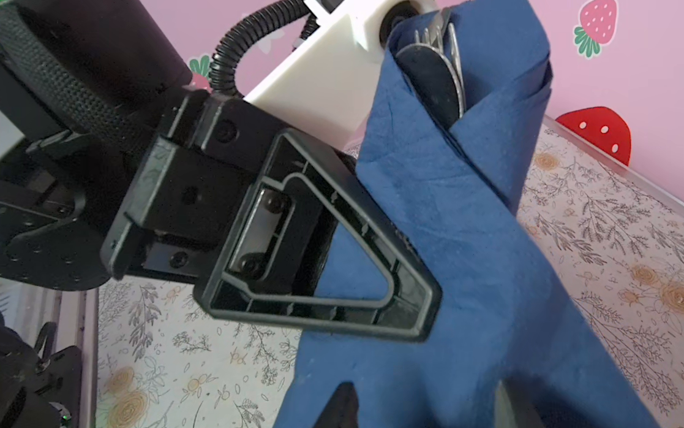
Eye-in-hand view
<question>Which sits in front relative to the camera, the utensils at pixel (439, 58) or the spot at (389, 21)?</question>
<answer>utensils at pixel (439, 58)</answer>
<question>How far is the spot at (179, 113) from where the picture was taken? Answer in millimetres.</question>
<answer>147</answer>
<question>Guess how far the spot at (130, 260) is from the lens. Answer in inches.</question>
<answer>6.0</answer>
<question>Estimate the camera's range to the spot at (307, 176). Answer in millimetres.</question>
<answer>143</answer>
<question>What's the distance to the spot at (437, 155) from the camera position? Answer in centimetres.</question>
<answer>11.3</answer>
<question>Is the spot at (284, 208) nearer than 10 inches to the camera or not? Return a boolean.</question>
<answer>True</answer>
